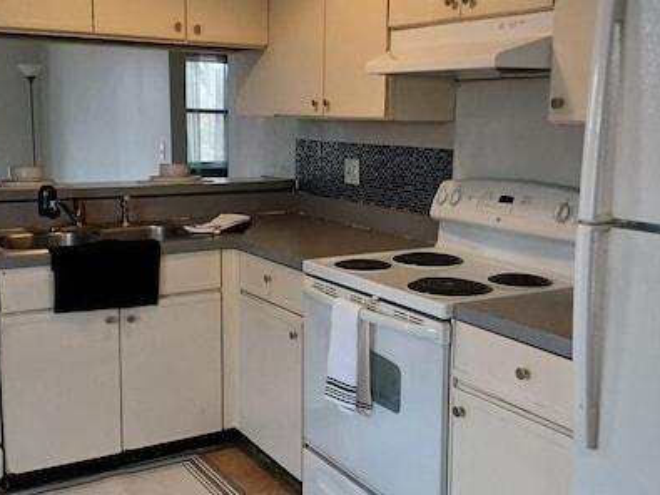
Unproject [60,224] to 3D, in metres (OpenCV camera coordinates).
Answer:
(-1.07, -0.09, 3.38)

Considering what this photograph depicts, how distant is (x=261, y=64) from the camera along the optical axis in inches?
141

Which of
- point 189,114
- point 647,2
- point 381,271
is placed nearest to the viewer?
point 647,2

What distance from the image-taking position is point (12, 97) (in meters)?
7.43

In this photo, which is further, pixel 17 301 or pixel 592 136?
pixel 17 301

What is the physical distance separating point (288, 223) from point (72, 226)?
87cm

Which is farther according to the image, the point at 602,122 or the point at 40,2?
the point at 40,2

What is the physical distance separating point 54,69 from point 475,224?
561 cm

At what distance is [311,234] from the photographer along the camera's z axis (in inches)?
128

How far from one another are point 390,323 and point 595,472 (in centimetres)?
83

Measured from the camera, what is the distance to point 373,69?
2598mm

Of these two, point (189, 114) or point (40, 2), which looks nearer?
point (40, 2)

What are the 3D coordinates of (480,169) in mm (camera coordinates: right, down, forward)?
(494, -255, 2791)

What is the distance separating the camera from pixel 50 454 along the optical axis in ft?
9.71

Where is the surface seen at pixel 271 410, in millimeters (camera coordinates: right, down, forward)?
(-208, 581, 3027)

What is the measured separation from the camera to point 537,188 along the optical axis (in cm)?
249

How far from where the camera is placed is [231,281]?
3.19 m

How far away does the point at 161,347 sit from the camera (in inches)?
122

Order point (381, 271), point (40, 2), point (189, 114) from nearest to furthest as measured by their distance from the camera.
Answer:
point (381, 271) < point (40, 2) < point (189, 114)

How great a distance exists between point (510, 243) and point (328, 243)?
0.71 meters

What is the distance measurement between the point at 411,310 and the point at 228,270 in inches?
46.0

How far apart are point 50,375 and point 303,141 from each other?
59.5 inches

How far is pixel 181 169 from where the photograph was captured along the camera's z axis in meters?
3.85
